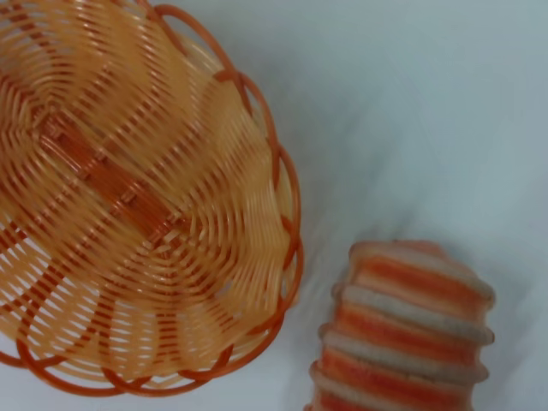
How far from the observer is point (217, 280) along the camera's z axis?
0.212 meters

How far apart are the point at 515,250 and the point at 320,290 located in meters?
0.079

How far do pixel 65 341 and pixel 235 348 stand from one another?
68mm

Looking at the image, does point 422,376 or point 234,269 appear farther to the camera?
point 234,269

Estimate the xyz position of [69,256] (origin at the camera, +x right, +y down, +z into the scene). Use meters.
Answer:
(-0.087, 0.021, 0.216)

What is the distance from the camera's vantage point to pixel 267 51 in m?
0.226

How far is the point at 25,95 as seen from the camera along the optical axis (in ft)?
0.737

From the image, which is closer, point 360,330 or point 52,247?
point 360,330

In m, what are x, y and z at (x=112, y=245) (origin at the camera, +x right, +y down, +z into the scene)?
(-0.069, 0.016, 0.216)

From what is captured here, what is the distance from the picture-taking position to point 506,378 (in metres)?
0.204

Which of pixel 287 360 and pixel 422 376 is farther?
pixel 287 360

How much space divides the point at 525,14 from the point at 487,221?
8.6 centimetres

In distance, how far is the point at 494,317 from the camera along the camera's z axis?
20.6 centimetres

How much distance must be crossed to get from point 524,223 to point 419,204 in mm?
41

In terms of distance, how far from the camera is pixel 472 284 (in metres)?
0.176

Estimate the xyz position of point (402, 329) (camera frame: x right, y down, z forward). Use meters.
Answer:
(0.041, 0.041, 0.175)

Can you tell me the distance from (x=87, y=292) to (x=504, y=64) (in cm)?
19.3

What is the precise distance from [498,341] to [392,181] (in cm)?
7.5

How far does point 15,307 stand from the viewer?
7.73 inches

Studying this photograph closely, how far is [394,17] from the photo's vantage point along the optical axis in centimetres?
22.0

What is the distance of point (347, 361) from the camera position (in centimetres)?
18.0
